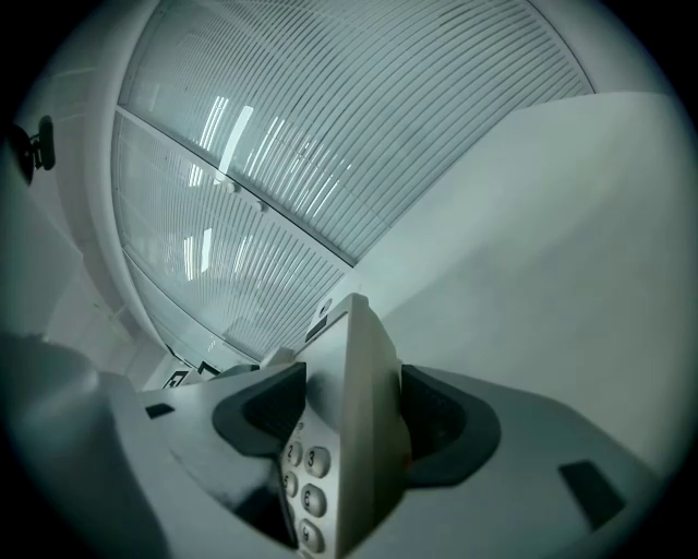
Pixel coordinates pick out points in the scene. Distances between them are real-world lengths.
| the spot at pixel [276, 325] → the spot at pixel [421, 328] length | 75.9 cm |
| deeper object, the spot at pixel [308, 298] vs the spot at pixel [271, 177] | the spot at pixel [308, 298] |
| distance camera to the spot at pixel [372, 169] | 34.8 cm |
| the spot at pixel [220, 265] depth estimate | 58.5 cm |
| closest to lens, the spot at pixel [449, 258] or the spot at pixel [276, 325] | the spot at pixel [449, 258] |
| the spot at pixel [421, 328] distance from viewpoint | 14.0 cm |
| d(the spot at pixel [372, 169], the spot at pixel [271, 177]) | 27.4 cm |
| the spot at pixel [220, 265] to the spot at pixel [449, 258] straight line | 77.3 cm |
